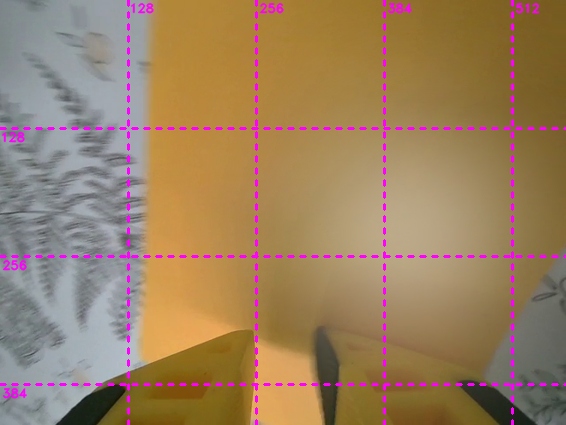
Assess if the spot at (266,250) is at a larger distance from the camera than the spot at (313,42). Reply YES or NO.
YES
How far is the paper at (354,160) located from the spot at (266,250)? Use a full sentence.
The paper at (354,160) and the spot at (266,250) sit about 33 millimetres from each other.
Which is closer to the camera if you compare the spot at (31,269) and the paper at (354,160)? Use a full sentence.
From the camera's viewpoint, the closer of the spot at (31,269) and the paper at (354,160) is the paper at (354,160).
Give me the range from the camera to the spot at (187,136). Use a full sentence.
The z-distance from the camera to the spot at (187,136) is 86 millimetres.
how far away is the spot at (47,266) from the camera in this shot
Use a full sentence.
The spot at (47,266) appears at a camera distance of 135 millimetres.
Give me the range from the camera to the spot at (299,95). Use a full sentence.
The spot at (299,95) has a depth from the camera of 71 millimetres.
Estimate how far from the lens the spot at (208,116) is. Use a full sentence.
From where the picture was taken, the spot at (208,116) is about 82 millimetres away.
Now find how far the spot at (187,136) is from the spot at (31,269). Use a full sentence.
The straight-line distance between the spot at (31,269) and the spot at (187,136) is 107 millimetres.
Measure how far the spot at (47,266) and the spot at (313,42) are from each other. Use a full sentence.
As the crow flies, the spot at (47,266) to the spot at (313,42) is 133 millimetres.
